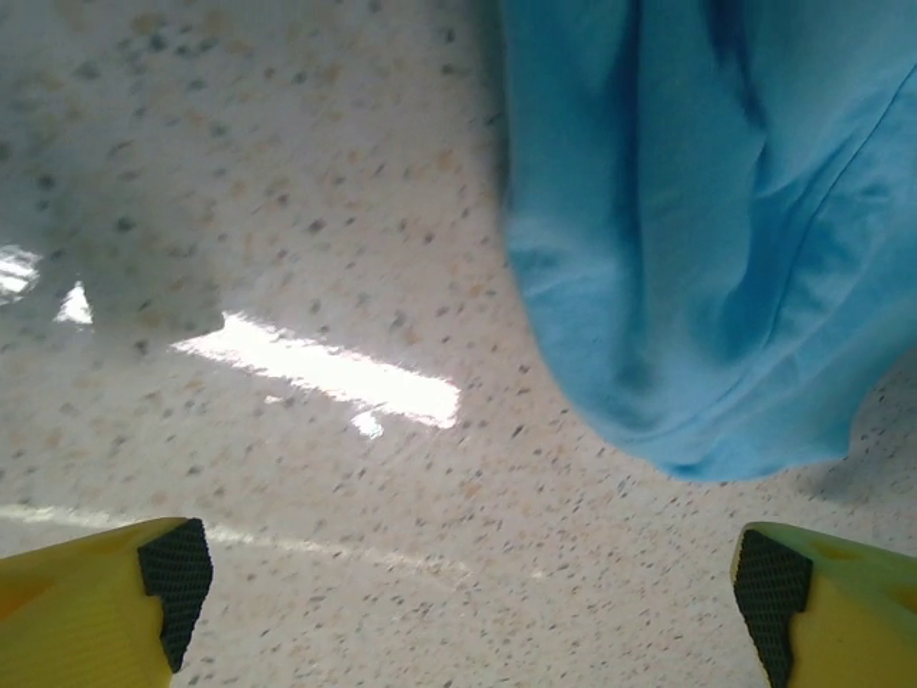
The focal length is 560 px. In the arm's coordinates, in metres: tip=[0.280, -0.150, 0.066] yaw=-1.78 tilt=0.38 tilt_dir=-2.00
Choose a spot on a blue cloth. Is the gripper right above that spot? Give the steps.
Blue cloth: pixel (784, 304)
Where the gripper would land: (386, 372)
Gap right in the image ~ 0.097 m
Gap up in the image ~ 0.012 m
Image right, in the arm's axes = (cos(yaw), sin(yaw)) = (cos(-1.78), sin(-1.78)) = (-0.208, -0.978)
Image up, in the arm's axes = (-sin(yaw), cos(yaw)) = (0.978, -0.208)
Move = gap right * image right + gap up * image up = 0.097 * (-0.208, -0.978) + 0.012 * (0.978, -0.208) = (-0.008, -0.097) m
Target = tip + move = (0.280, -0.150) + (-0.008, -0.097) = (0.272, -0.247) m
Distance to move = sqrt((-0.008)**2 + (-0.097)**2) = 0.097 m
Lined up (within 0.02 m)? 0.097 >= 0.02, so no
